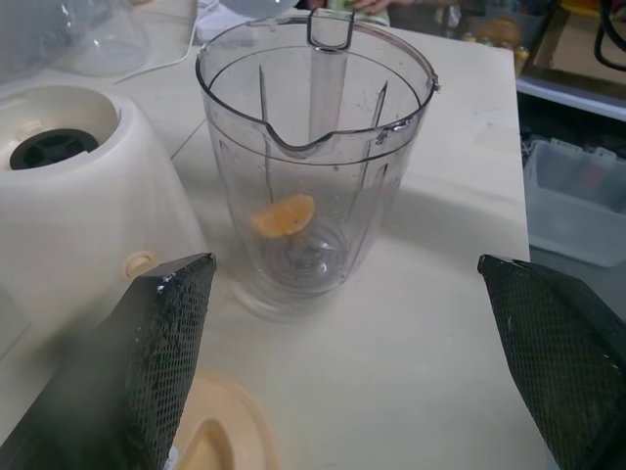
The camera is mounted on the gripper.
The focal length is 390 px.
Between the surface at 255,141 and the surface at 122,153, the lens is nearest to the surface at 255,141.
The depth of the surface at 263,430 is 9.7 inches.
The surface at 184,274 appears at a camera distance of 3.0 inches.
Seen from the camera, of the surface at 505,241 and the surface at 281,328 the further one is the surface at 505,241.
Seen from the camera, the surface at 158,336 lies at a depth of 2.5 inches.
